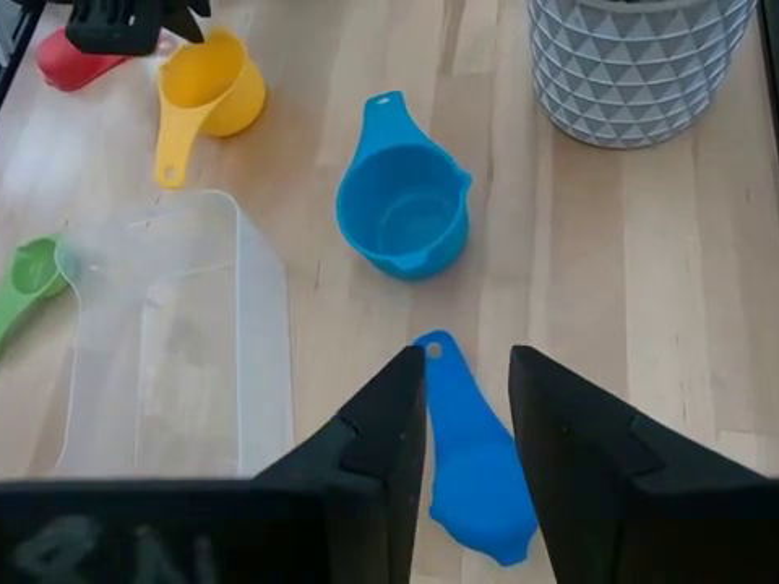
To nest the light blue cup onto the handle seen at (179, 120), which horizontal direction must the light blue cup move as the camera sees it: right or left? left
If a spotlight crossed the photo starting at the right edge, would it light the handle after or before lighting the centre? after
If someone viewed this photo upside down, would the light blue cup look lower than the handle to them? no
